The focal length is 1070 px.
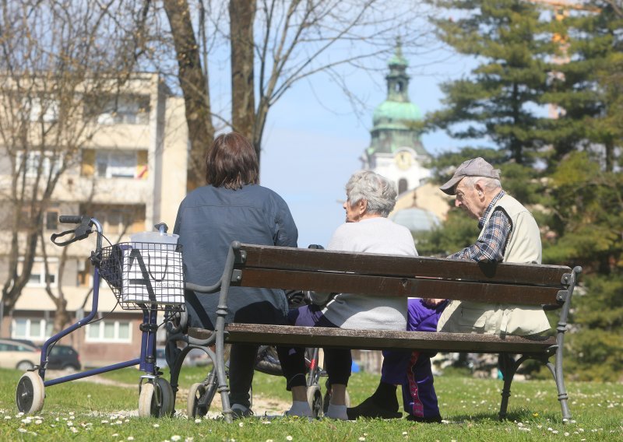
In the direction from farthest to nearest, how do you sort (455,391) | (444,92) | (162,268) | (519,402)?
(444,92) → (455,391) → (519,402) → (162,268)

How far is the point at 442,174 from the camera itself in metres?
41.3

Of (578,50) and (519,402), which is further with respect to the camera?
(578,50)

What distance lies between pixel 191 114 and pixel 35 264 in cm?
5250

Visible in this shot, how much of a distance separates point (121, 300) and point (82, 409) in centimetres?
248

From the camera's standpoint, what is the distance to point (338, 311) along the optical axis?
20.7ft

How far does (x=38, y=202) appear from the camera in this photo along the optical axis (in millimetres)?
35281

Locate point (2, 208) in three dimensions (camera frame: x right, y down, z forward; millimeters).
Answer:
(-13528, -529, 46969)

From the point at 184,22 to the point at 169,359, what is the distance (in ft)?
34.8

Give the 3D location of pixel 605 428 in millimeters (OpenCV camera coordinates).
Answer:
(1674, 1182, 6105)

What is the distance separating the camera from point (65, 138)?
29625 mm

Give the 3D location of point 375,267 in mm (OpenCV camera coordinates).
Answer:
(360, 259, 6004)

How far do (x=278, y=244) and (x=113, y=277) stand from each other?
3.30 feet

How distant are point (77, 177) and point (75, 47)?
3736 cm

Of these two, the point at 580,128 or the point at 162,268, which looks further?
the point at 580,128

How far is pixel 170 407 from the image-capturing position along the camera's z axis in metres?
6.25

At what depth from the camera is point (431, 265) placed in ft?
20.0

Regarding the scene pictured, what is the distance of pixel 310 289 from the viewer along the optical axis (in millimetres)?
5891

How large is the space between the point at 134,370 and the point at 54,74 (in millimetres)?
7647

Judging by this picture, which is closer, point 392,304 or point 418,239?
point 392,304

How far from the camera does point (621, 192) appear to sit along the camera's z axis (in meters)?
37.0

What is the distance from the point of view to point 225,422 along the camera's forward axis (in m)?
5.56

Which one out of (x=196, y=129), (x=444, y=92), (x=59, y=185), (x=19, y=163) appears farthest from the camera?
(x=59, y=185)
